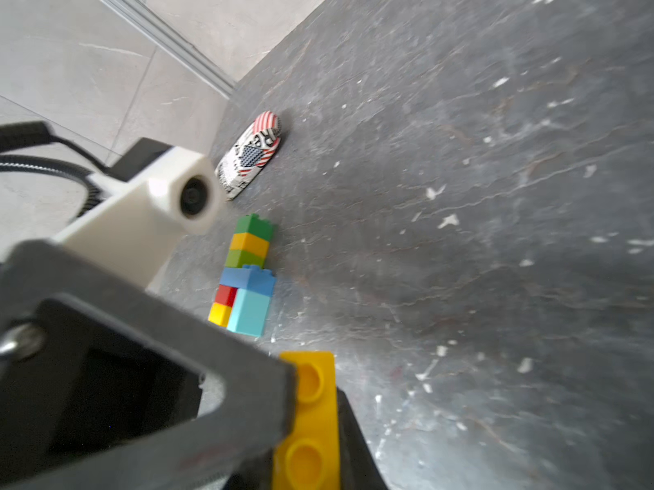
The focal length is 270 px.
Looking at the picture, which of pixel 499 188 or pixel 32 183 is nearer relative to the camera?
pixel 499 188

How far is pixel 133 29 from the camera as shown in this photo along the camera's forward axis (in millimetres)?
592

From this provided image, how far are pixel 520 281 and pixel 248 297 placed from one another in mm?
211

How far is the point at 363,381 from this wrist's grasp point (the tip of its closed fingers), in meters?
0.095

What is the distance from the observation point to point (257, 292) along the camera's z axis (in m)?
0.268

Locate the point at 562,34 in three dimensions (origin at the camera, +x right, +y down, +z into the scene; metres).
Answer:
(0.133, -0.111, 0.165)

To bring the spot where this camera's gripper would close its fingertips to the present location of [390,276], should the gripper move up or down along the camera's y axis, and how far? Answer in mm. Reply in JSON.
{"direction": "up", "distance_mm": 31}

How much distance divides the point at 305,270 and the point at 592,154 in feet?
0.643

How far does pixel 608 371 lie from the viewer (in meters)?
0.113

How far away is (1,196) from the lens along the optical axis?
0.466 metres

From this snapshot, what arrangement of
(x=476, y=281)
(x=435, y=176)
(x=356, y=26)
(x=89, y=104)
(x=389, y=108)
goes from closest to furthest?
(x=476, y=281), (x=435, y=176), (x=389, y=108), (x=356, y=26), (x=89, y=104)

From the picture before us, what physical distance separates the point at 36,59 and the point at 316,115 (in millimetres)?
609

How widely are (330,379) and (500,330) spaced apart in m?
0.106

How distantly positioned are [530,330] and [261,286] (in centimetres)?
21.1

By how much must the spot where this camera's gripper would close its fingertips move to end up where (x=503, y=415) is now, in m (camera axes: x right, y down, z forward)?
(0.085, 0.021, 0.034)

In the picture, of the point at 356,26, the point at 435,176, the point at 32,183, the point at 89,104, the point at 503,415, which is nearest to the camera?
the point at 503,415

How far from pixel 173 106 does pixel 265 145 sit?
460mm

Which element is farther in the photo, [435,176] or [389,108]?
[389,108]

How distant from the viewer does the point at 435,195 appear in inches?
7.39

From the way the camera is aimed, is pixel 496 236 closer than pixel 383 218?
Yes

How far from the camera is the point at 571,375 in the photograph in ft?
0.391

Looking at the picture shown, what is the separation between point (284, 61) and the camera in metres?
0.462

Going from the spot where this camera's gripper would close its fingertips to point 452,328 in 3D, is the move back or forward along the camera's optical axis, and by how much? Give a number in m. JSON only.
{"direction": "forward", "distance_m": 0.060}

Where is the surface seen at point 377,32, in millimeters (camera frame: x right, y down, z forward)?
(53, -211, 296)

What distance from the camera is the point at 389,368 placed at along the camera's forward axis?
17.1cm

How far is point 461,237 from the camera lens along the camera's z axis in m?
0.167

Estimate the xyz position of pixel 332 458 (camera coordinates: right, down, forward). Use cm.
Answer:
(0.1, 4.9, 6.7)
